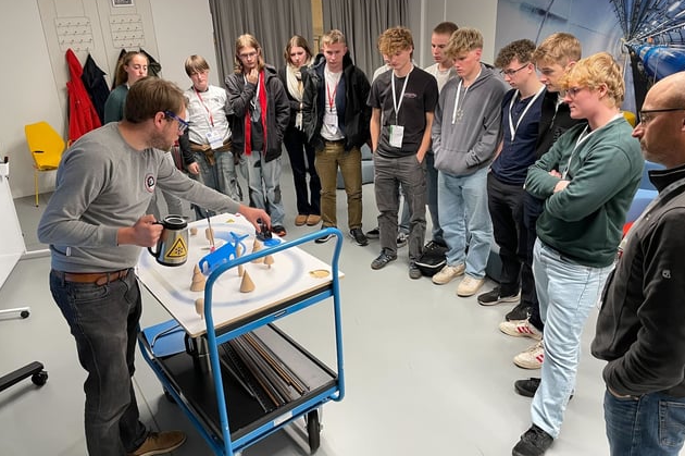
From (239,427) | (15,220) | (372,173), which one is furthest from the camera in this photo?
(372,173)

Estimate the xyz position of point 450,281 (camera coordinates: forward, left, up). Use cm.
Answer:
(346, -74, -37)

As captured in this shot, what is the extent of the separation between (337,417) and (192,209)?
2.91 meters

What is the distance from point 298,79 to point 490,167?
195 cm

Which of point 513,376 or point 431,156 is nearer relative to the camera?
point 513,376

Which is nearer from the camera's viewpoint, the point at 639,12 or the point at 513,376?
the point at 513,376

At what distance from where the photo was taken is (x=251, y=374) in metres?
2.08

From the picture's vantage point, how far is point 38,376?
255 centimetres

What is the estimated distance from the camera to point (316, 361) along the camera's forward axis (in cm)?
215

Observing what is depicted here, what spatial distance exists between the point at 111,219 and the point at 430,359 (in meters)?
1.73

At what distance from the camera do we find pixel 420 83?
3259 millimetres

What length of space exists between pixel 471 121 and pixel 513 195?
0.58 metres

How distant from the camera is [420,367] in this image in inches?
102

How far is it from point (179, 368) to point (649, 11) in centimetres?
455

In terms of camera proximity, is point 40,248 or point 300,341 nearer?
point 300,341

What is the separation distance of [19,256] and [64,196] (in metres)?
2.93

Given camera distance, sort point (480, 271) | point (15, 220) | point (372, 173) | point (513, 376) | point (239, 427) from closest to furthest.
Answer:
1. point (239, 427)
2. point (513, 376)
3. point (480, 271)
4. point (15, 220)
5. point (372, 173)

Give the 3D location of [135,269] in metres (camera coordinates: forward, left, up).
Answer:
(2.02, 0.83, -0.17)

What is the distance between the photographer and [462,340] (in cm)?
280

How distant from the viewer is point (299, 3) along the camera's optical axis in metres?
6.30

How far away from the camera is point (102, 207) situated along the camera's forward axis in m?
1.61

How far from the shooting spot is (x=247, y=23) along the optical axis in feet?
20.1

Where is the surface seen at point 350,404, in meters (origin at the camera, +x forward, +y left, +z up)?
(2.35, -0.04, -0.82)
